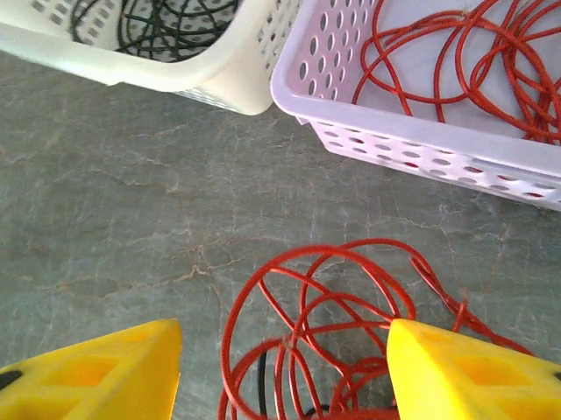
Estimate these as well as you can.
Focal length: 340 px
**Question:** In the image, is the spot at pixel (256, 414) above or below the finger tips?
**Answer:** The spot at pixel (256, 414) appears below the finger tips in the image.

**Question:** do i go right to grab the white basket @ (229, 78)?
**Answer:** No

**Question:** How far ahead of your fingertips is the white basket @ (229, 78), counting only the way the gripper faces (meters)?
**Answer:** Roughly 0.118 m ahead of the tips.

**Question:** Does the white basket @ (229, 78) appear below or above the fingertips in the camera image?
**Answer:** In the camera image, the white basket @ (229, 78) is above the fingertips.

